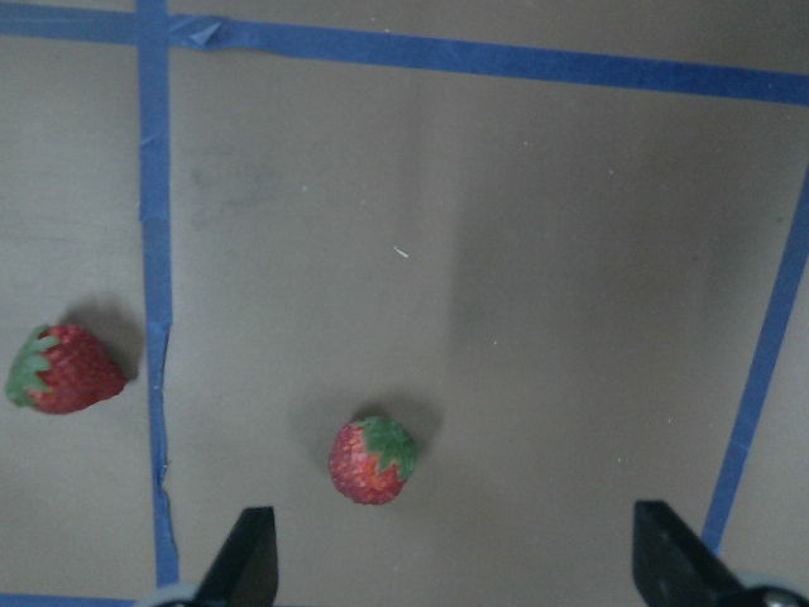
Prompt: how much do we shift the wrist sideways to center the fingers on the red strawberry located at column 63, row 372
In cm, please.
Response: left: 12.7

Prompt: Teleop question: on the wrist feed, do I drive up or down to aim at the red strawberry located at column 63, row 372?
Response: up

Prompt: Measured only along the gripper's pointing direction, how far away from the fingertips is the red strawberry located at column 63, row 372? In cm, please.
Response: 3.7

